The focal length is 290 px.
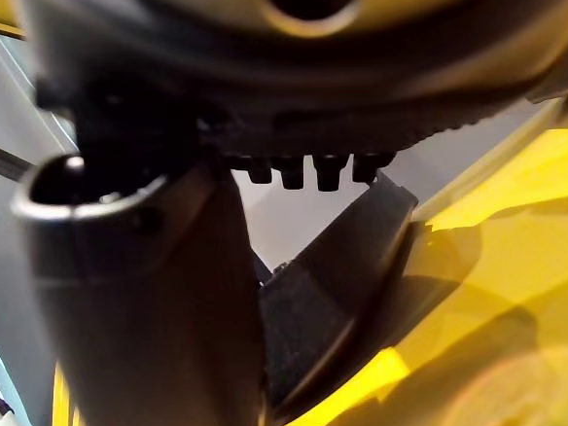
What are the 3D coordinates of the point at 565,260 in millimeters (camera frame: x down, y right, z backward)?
(12, 74, -77)

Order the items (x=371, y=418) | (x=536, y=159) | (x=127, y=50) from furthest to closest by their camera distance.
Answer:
(x=536, y=159) > (x=371, y=418) > (x=127, y=50)

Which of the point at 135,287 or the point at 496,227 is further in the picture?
the point at 496,227

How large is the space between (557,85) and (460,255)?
2.36 inches

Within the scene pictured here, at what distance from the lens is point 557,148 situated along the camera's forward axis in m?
0.121

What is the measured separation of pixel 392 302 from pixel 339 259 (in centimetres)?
2.8

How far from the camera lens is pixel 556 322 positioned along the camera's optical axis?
6.8 centimetres

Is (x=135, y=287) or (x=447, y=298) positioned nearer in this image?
(x=135, y=287)

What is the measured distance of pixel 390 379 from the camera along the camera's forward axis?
84 mm

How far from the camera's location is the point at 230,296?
2.63 inches

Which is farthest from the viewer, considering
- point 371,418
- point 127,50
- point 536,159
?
point 536,159

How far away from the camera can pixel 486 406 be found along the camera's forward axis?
0.067 m

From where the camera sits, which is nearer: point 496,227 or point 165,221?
point 165,221

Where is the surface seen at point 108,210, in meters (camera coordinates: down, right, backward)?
(0.000, -0.029, -0.048)

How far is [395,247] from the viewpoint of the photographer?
13.2 centimetres

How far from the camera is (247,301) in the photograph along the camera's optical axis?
74mm

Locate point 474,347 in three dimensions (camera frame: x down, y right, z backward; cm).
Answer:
(3.6, 5.0, -7.7)

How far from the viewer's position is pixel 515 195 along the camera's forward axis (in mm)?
109

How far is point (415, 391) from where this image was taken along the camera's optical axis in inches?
3.03

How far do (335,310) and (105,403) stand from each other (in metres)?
0.079

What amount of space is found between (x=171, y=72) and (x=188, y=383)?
6.0cm

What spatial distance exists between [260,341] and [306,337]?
1.28 inches
